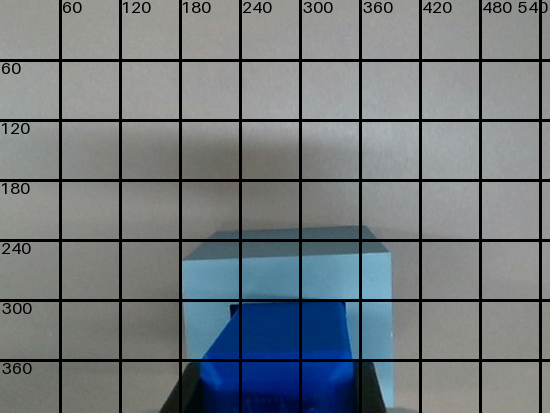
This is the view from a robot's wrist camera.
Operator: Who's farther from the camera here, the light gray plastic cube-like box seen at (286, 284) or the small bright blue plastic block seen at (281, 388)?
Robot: the light gray plastic cube-like box
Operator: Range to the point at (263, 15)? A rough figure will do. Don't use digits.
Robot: twenty-seven centimetres
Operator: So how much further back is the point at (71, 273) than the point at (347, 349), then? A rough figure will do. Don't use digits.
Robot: fourteen centimetres
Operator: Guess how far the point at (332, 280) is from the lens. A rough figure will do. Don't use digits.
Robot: twenty centimetres
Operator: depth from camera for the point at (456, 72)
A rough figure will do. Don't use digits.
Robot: twenty-six centimetres
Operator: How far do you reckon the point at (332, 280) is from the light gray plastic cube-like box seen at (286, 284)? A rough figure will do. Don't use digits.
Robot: two centimetres
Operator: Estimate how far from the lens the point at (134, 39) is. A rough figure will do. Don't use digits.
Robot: twenty-seven centimetres
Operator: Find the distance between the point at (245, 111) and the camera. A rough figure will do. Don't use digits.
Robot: twenty-seven centimetres
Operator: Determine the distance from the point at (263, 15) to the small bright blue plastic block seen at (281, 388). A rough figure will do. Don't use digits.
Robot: twenty-one centimetres
